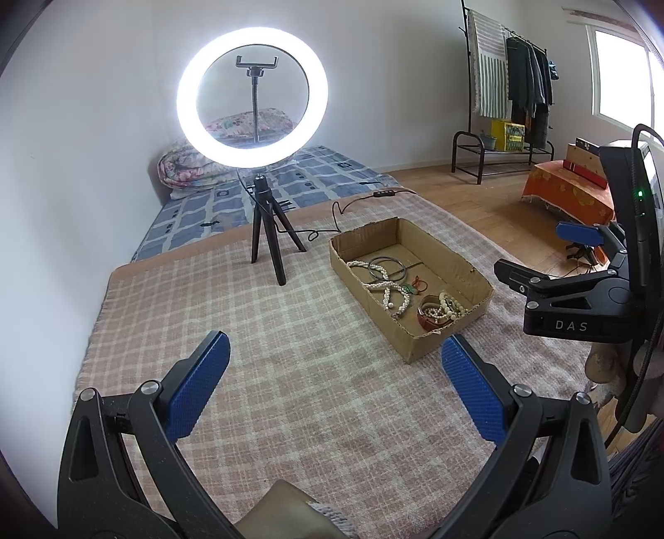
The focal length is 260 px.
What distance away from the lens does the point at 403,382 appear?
0.296m

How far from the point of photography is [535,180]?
124.9cm

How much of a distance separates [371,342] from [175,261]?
533 millimetres

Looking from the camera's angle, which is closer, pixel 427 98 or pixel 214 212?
pixel 214 212

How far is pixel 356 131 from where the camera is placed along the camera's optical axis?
1728 millimetres

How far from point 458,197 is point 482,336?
143.4cm

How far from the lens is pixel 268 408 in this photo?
0.929 ft

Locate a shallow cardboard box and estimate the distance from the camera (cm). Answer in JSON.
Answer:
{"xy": [452, 257], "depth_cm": 40.7}

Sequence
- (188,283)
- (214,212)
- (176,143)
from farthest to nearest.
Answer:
(176,143)
(214,212)
(188,283)

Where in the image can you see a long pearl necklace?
[384, 286]

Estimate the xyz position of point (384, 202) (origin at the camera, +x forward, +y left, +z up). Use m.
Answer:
(0.736, -0.151, 0.179)

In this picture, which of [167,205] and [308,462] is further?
[167,205]

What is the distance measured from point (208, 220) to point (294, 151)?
0.525m

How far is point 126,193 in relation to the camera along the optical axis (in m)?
0.699

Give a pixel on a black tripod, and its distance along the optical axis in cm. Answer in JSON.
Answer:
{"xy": [270, 232], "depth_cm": 46.6}

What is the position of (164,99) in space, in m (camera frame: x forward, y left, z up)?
(1.091, 1.050, 1.015)

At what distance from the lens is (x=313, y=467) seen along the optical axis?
0.716ft

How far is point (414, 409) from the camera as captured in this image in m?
0.264

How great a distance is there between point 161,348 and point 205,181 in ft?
3.225

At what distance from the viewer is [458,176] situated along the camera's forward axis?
185.3 cm
